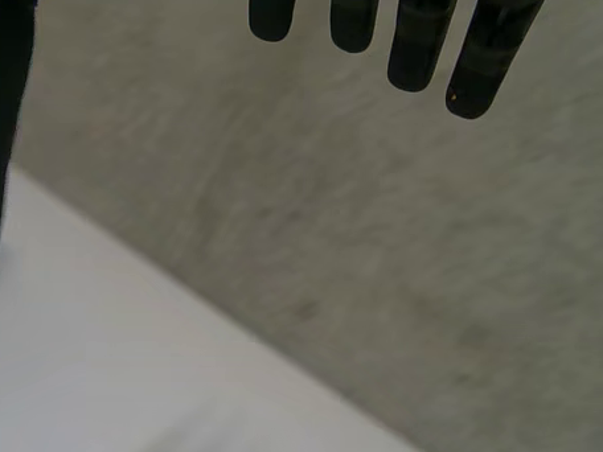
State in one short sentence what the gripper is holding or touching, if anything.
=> The gripper doesn't appear to be holding or touching anything.
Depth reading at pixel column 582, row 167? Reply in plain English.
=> Somewhere near 60.9 centimetres.
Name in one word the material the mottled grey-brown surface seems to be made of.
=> Concrete
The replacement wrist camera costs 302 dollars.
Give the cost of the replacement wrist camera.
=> 302 dollars
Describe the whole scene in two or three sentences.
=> A blurry, mottled grey-brown surface fills most of the view, with a plain white area cutting diagonally across the lower left corner. Four dark, rounded fingertips reach in from the top edge, and another dark shape runs along the left edge.
